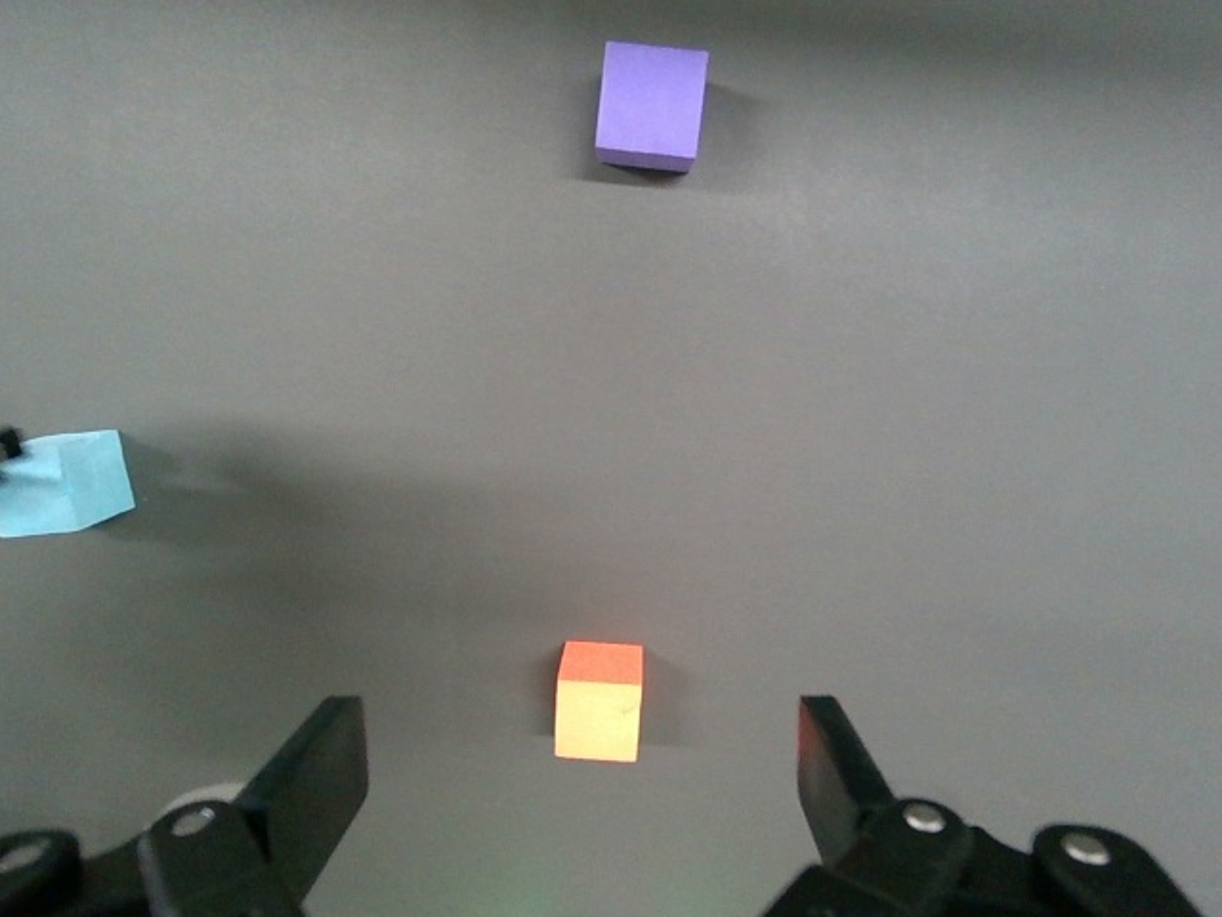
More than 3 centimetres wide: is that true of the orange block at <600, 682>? Yes.
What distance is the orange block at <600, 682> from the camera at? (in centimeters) About 52.6 centimetres.
